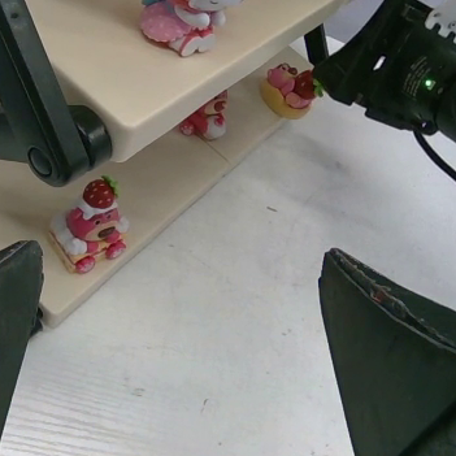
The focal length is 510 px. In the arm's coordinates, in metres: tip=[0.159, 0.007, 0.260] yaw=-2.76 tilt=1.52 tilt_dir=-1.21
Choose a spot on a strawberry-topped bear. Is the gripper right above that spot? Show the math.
Strawberry-topped bear: pixel (92, 225)
Going straight down, the gripper lands at: (55, 430)
Gap right in the image ≈ -0.006 m, ignoring height (the point only appears right of the landing spot because of the viewpoint)
Gap up in the image ≈ 0.118 m
Image right, in the arm's axes = (cos(yaw), sin(yaw)) = (cos(-2.76), sin(-2.76)) = (-0.928, -0.372)
Image up, in the arm's axes = (-sin(yaw), cos(yaw)) = (0.372, -0.928)
Move = gap right × image right + gap up × image up = -0.006 × (-0.928, -0.372) + 0.118 × (0.372, -0.928) = (0.049, -0.107) m
Target = tip + move = (0.159, 0.007) + (0.049, -0.107) = (0.208, -0.100) m
Distance to move = √(0.049² + (-0.107)²) = 0.118 m
Lined up (within 0.02 m)? 0.118 ≥ 0.02, so no
